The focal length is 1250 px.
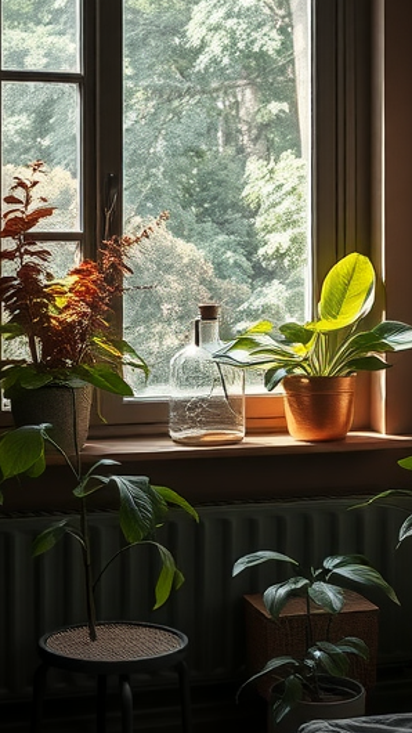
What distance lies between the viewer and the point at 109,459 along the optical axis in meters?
3.32

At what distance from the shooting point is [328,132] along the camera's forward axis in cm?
382

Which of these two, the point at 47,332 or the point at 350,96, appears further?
the point at 350,96

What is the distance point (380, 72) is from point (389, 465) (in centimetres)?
118

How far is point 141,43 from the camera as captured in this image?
142 inches

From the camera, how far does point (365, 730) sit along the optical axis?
1.92 metres

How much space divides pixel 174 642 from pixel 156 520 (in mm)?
314

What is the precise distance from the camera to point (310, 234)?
382 cm

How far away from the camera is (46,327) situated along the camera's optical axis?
318cm

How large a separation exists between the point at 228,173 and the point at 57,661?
1.56 m

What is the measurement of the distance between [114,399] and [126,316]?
0.24 meters

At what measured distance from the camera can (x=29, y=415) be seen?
10.6 feet

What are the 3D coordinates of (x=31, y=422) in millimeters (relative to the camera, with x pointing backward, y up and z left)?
(-3220, -145, 452)

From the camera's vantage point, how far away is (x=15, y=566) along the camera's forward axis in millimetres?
3311

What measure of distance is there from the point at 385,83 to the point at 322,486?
1214mm

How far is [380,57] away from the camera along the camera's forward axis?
378 centimetres

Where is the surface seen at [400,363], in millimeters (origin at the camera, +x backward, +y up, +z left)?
(-3775, 10, -581)

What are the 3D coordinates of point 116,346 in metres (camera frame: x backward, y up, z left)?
(-3.42, 0.05, 0.24)

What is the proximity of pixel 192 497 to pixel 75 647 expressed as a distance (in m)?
0.70

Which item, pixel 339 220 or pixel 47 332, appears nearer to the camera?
pixel 47 332
